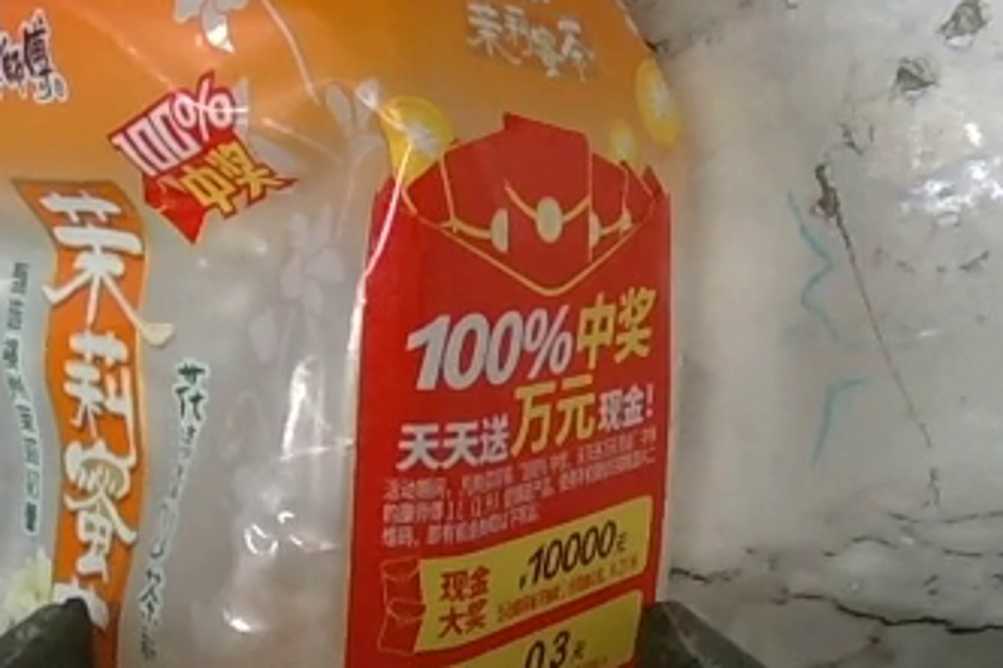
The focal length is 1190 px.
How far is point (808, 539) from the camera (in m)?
0.152
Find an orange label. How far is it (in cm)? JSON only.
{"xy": [348, 98], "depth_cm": 10.9}
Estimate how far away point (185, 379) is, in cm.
12.4
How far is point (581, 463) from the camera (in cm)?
12.7
